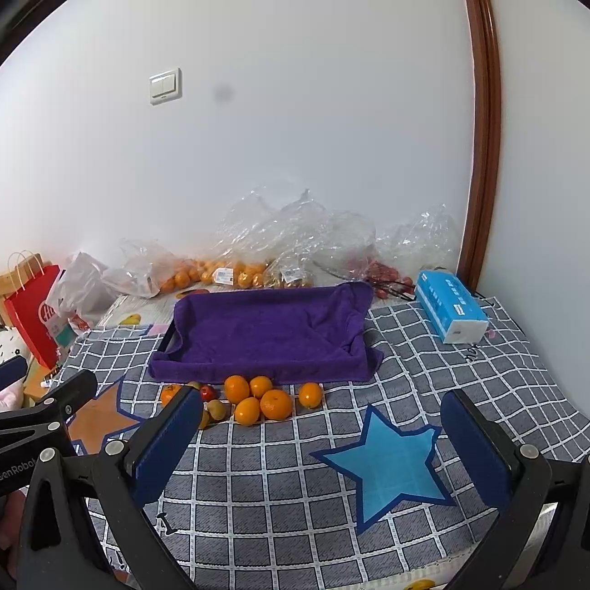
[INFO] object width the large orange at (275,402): 4.1 centimeters.
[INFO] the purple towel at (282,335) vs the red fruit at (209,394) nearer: The red fruit.
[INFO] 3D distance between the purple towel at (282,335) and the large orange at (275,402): 16.3 centimeters.
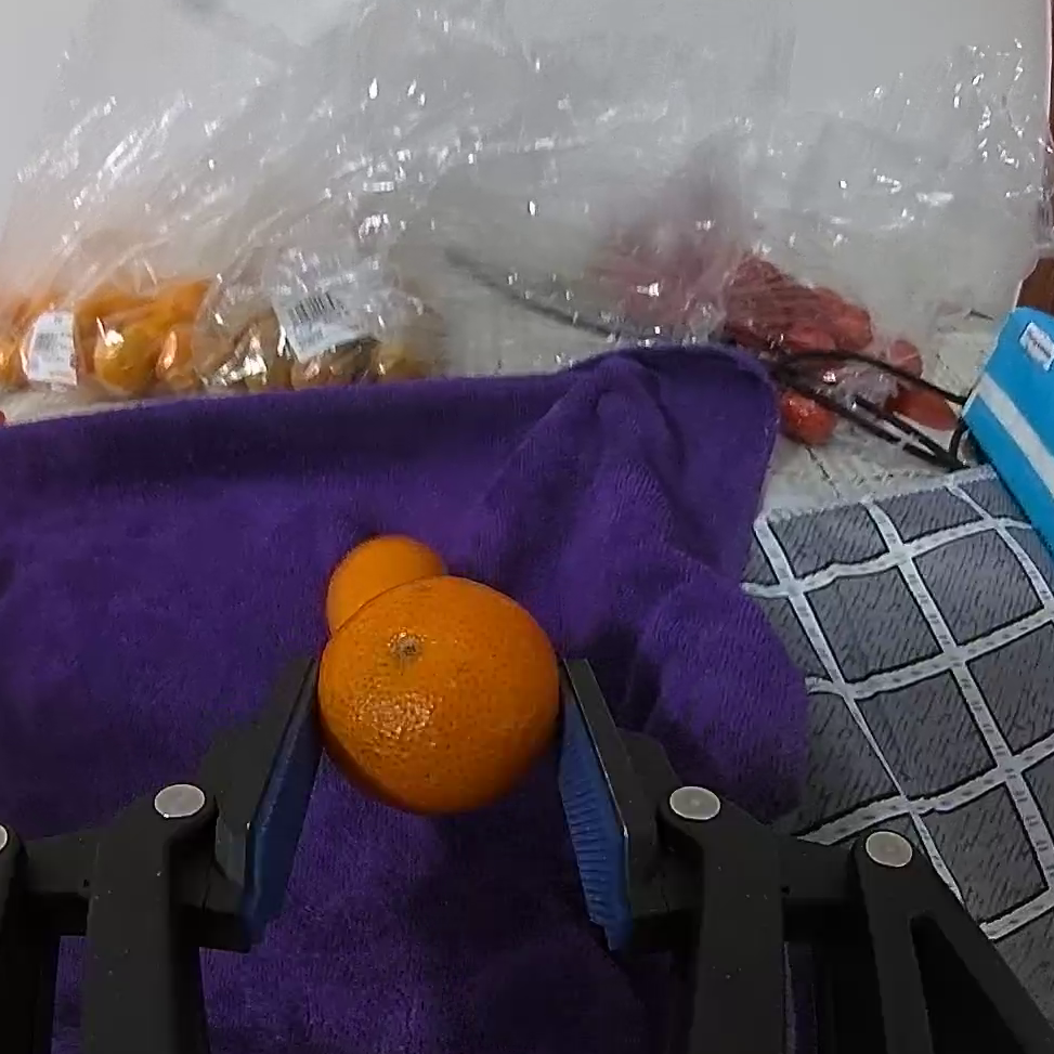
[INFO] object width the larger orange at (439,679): 3.8 centimeters.
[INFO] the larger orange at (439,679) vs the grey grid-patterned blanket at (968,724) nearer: The larger orange.
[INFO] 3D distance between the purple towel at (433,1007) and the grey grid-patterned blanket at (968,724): 15.0 centimeters.
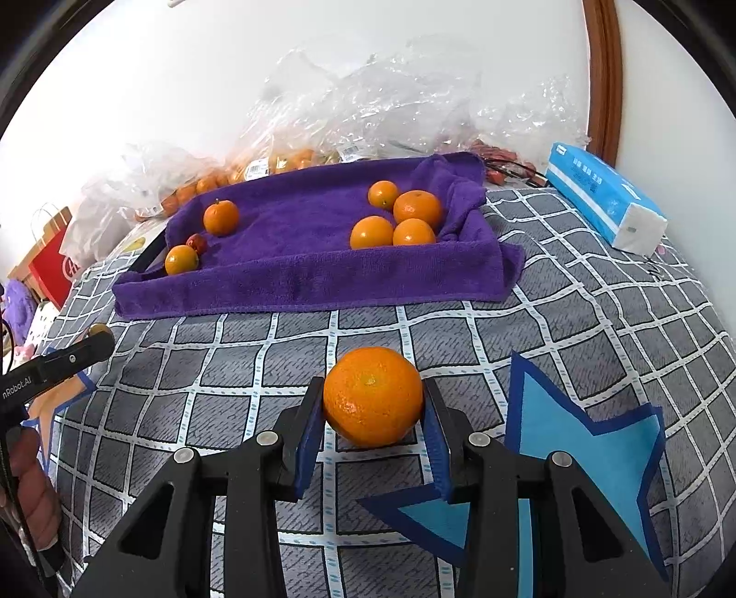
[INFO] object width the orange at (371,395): 3.7 centimeters.
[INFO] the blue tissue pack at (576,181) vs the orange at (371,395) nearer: The orange.
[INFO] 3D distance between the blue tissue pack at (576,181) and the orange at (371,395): 32.1 centimeters.
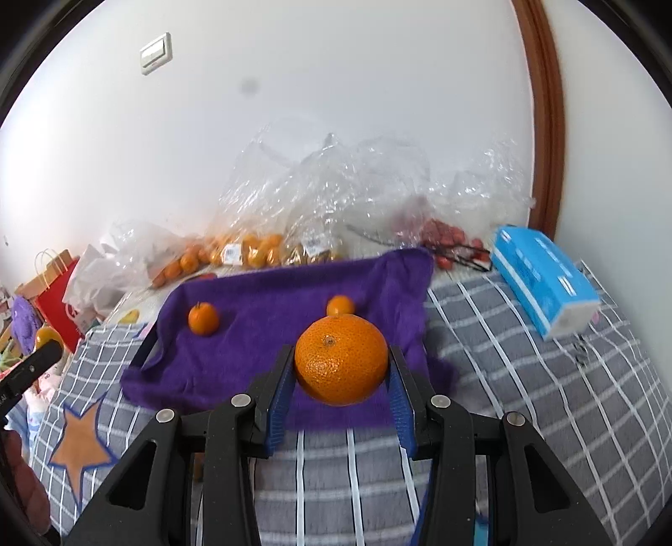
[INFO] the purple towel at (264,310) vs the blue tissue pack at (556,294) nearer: The blue tissue pack.
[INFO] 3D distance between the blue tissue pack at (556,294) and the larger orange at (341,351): 23.9 centimeters.
